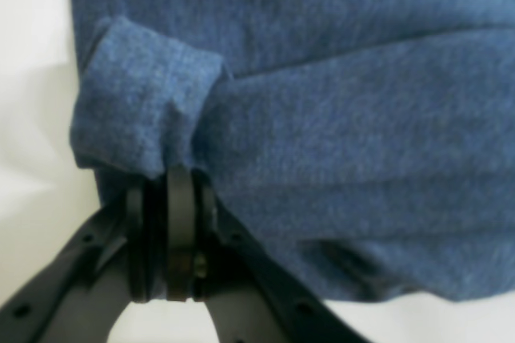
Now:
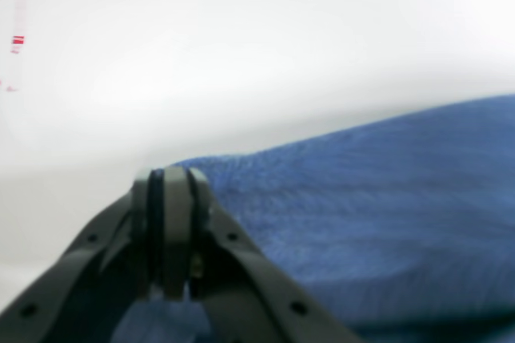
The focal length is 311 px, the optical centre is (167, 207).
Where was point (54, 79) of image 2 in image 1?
out of view
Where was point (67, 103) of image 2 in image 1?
out of view
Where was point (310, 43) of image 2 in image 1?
out of view
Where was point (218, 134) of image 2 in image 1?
out of view
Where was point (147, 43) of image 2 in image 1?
out of view
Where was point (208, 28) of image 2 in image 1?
out of view
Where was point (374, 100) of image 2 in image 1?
out of view
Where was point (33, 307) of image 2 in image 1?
on the gripper
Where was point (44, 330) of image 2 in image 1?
on the gripper
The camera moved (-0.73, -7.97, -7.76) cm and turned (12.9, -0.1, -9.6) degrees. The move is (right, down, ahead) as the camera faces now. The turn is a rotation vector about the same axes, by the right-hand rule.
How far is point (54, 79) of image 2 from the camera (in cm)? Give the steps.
Same point in image 1: out of view, so can't triangulate
Estimated depth ≈ 23.2 cm
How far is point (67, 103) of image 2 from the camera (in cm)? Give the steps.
Same point in image 1: out of view, so can't triangulate
Estimated depth ≈ 22.7 cm
